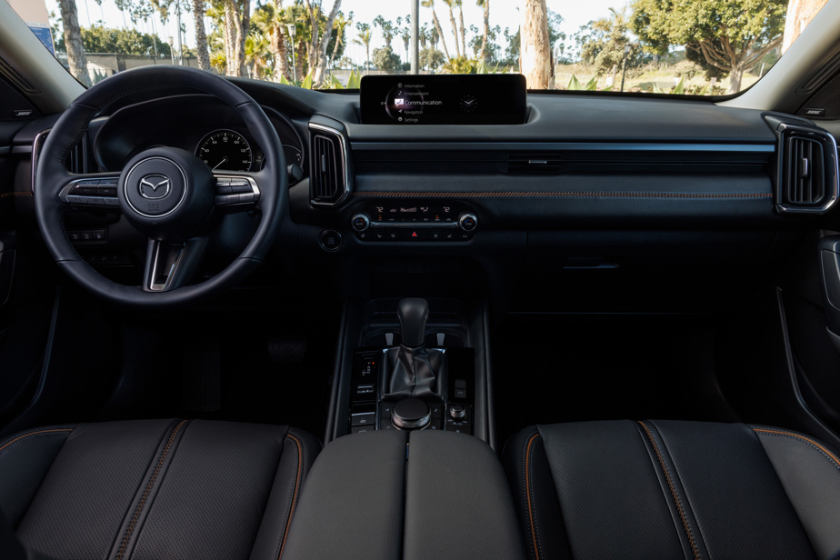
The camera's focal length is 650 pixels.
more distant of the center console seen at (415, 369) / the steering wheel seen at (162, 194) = The center console.
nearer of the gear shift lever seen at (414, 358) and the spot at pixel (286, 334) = The gear shift lever seen at (414, 358).
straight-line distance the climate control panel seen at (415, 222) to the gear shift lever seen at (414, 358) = 9.2 inches.
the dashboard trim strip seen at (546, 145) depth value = 42.3 inches.
